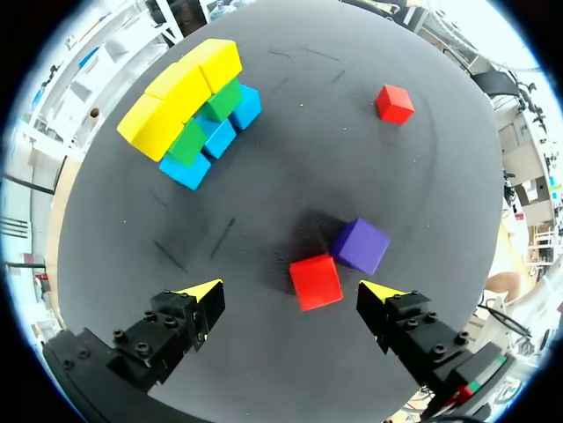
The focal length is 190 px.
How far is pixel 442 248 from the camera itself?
0.15m

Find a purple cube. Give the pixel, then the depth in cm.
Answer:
[360, 246], 11.8 cm

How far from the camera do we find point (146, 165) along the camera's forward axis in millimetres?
159

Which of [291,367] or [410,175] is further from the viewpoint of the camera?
[410,175]

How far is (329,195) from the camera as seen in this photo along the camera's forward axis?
0.504 ft

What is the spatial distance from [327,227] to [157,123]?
0.14 metres

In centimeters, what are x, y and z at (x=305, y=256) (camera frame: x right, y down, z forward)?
(1.3, 3.3, 14.7)

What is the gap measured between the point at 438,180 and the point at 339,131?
0.13m

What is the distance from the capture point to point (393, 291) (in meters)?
0.08

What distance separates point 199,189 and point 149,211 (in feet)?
0.21

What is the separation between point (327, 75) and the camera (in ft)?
0.57

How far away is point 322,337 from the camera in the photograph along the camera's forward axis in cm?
13.7

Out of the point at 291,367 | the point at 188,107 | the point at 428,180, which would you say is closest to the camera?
the point at 188,107

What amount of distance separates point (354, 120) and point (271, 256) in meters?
0.15

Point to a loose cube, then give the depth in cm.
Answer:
[316, 282], 11.5 cm

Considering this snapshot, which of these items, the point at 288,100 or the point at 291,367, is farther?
the point at 288,100

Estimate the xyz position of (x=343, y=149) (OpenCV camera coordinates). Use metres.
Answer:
(0.050, -0.061, 0.160)

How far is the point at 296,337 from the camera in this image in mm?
138

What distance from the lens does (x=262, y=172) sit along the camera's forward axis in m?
0.16
